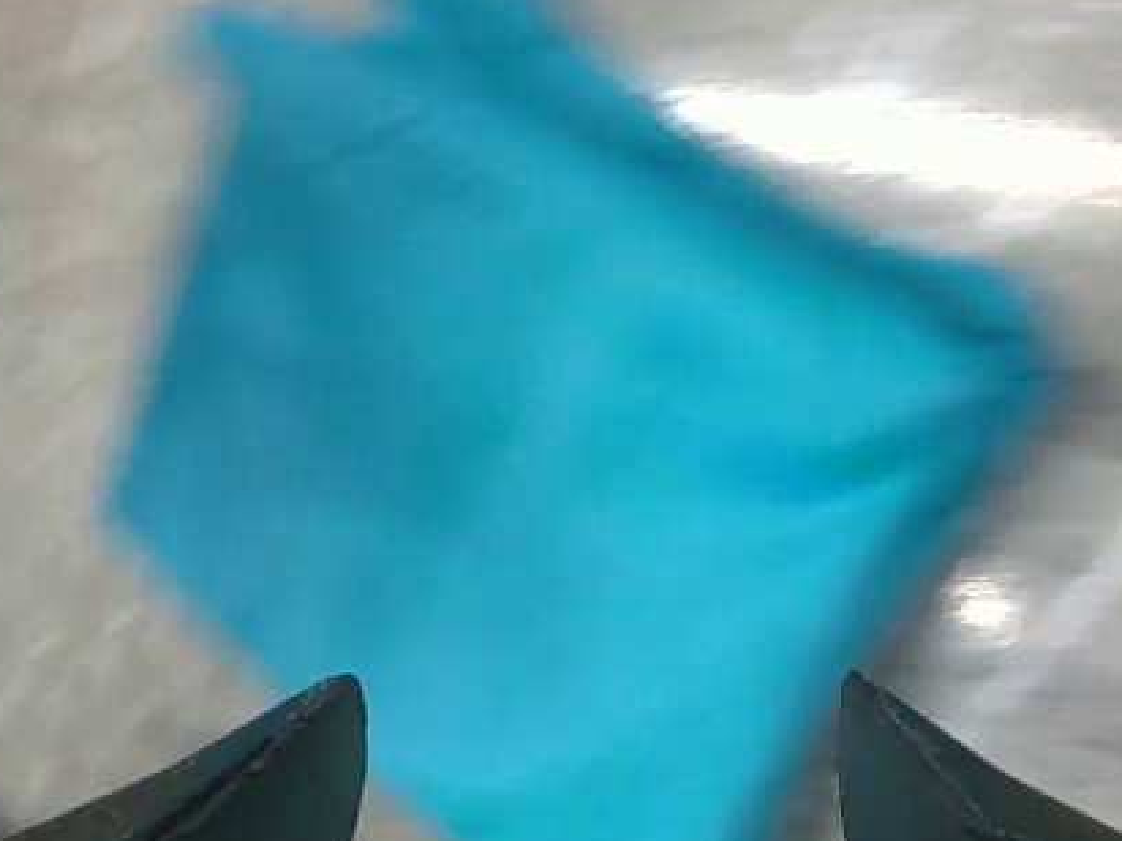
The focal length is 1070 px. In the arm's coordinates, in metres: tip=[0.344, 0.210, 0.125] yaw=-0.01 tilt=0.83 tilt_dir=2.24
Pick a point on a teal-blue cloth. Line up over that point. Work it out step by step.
Teal-blue cloth: at (548, 434)
Going straight down, the gripper lands at: (821, 589)
Offset right in the picture: about -0.070 m
Offset up in the picture: about 0.023 m
Picture right, in the arm's axes = (cos(yaw), sin(yaw)) = (cos(-0.01), sin(-0.01)) = (1.000, -0.010)
Picture up, in the arm's axes = (-sin(yaw), cos(yaw)) = (0.010, 1.000)
Move = offset right * picture right + offset up * picture up = -0.070 * (1.000, -0.010) + 0.023 * (0.010, 1.000) = (-0.070, 0.024) m
Target = tip + move = (0.344, 0.210) + (-0.070, 0.024) = (0.274, 0.234) m
Distance to move = sqrt((-0.070)^2 + 0.024^2) = 0.074 m
Lined up already (within 0.02 m)? 0.074 >= 0.02, so no
